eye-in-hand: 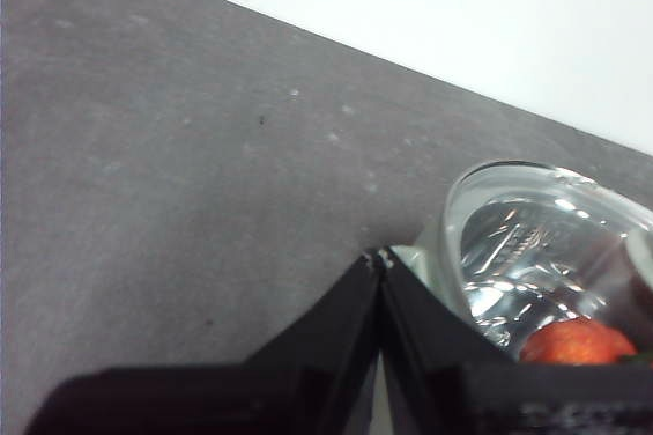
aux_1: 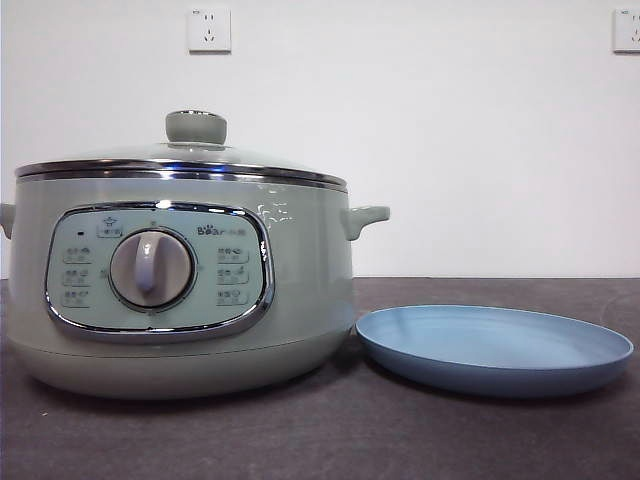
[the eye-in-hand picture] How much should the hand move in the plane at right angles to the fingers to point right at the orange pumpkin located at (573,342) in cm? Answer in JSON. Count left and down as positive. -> {"left_cm": -10.4, "down_cm": 11.9}
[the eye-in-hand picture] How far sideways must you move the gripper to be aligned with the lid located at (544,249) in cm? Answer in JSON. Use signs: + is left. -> {"left_cm": -11.2}
